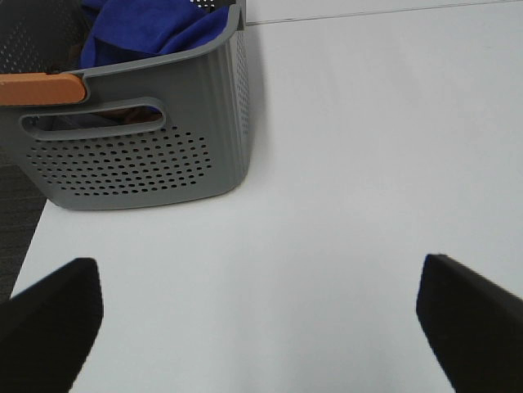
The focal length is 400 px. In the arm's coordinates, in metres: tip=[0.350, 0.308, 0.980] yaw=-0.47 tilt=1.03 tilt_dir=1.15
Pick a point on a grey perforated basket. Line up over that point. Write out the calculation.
Grey perforated basket: pixel (140, 155)
Where the gripper would land: below the picture
Gap right in the picture ≈ -0.122 m
Gap up in the picture ≈ 0.204 m
Picture right, in the arm's axes = (cos(yaw), sin(yaw)) = (cos(-0.47), sin(-0.47)) = (0.892, -0.453)
Picture up, in the arm's axes = (-sin(yaw), cos(yaw)) = (0.453, 0.892)
Move = gap right * picture right + gap up * picture up = -0.122 * (0.892, -0.453) + 0.204 * (0.453, 0.892) = (-0.016, 0.237) m
New position = tip + move = (0.350, 0.308) + (-0.016, 0.237) = (0.334, 0.545) m
Length of the move = sqrt((-0.016)^2 + 0.237^2) = 0.238 m
Lined up already (within 0.02 m)? 0.238 >= 0.02, so no
